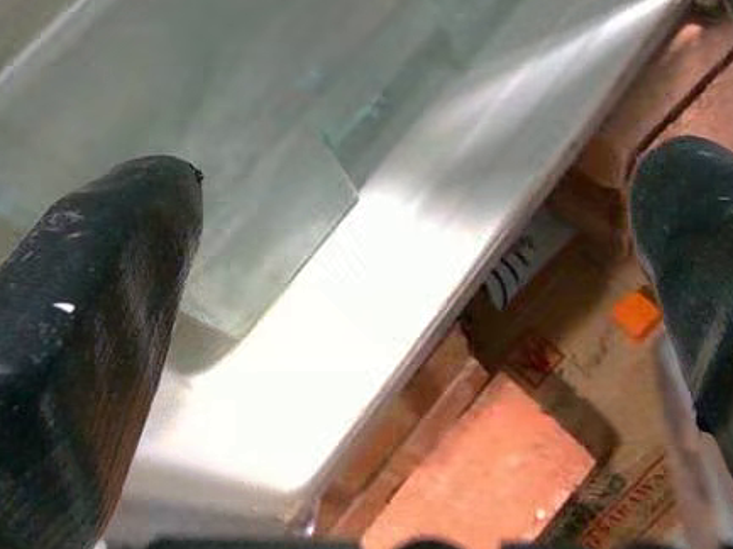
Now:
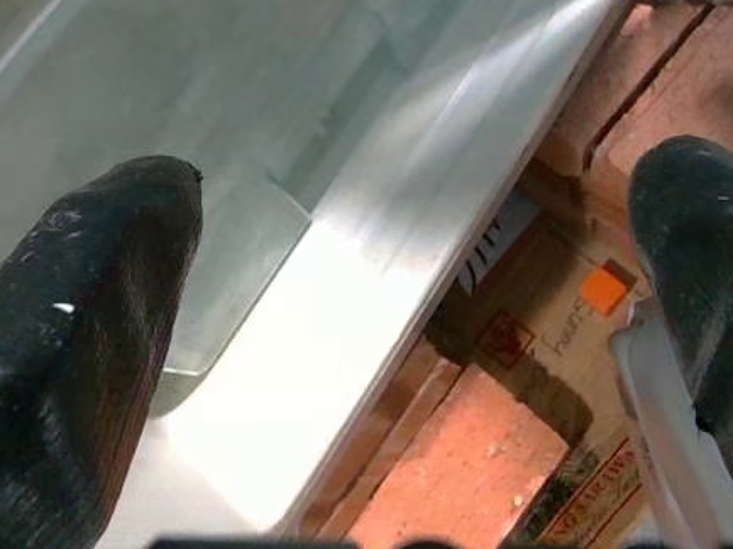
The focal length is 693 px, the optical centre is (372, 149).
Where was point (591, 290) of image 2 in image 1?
[624, 315]
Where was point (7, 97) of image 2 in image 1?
[112, 2]
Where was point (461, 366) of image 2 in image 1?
[489, 374]
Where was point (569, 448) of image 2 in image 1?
[596, 467]
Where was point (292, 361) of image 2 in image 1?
[329, 330]
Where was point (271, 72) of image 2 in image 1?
[337, 41]
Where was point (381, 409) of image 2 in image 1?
[408, 397]
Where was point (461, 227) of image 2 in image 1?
[502, 216]
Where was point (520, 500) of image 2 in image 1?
[542, 514]
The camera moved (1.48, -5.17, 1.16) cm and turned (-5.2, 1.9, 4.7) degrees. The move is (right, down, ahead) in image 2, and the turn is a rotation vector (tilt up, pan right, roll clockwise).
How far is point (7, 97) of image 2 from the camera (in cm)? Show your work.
Same point in image 1: (112, 2)
Lens distortion: small
Corrected for the turn = (112, 2) rotated by (5.2, -1.9, -4.7) degrees = (65, -44)
Parallax in y = -44 − 97 = -141 px
Pixels from centre = -44 − 149 = -193 px
Depth = (focal length × move down − pixels from centre × move ahead) / parallax = (693 × (-5.17) − (-193) × 1.16) / (-141) = (-3582.81 − (-223.88)) / (-141) = -3358.93 / (-141) = 23.8 cm
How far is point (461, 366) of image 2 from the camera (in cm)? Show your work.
Same point in image 1: (489, 374)
Lens distortion: small
Corrected for the turn = (489, 374) rotated by (5.2, -1.9, -4.7) degrees = (478, 296)
Parallax in y = 296 − 366 = -70 px
Pixels from centre = 296 − 149 = 147 px
Depth = (focal length × move down − pixels from centre × move ahead) / parallax = (693 × (-5.17) − 147 × 1.16) / (-70) = (-3582.81 − 170.52) / (-70) = -3753.33 / (-70) = 53.6 cm
